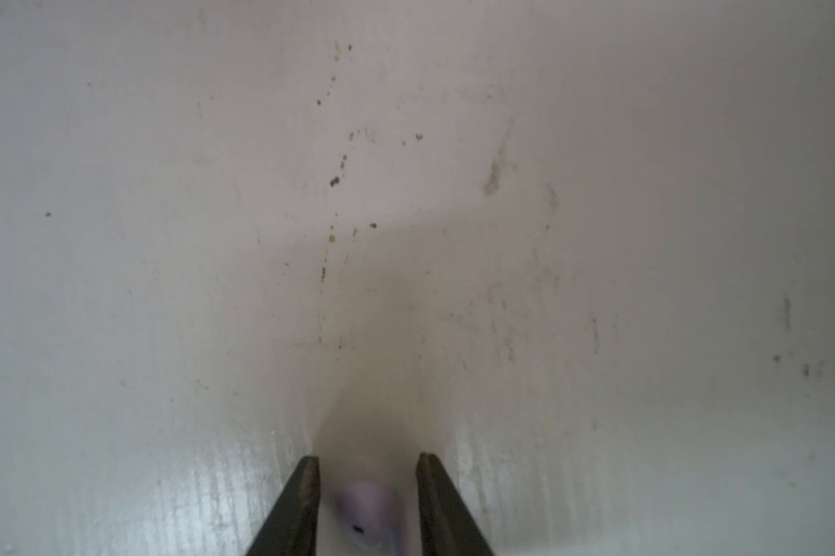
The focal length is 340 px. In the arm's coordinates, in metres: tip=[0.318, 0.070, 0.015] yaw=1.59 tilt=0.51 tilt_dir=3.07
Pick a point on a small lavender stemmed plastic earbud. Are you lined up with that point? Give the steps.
Small lavender stemmed plastic earbud: pixel (368, 506)
Where the gripper would land: (364, 465)
Offset right in the image ≈ 0.002 m
Offset up in the image ≈ -0.011 m
Image right, in the arm's axes = (cos(yaw), sin(yaw)) = (cos(1.59), sin(1.59)) = (-0.019, 1.000)
Image up, in the arm's axes = (-sin(yaw), cos(yaw)) = (-1.000, -0.019)
Move = offset right × image right + offset up × image up = 0.002 × (-0.019, 1.000) + (-0.011) × (-1.000, -0.019) = (0.011, 0.002) m
Target = tip + move = (0.318, 0.070) + (0.011, 0.002) = (0.329, 0.072) m
Length of the move = √(0.011² + 0.002²) = 0.011 m
Lined up (within 0.02 m)? 0.011 < 0.02, so yes
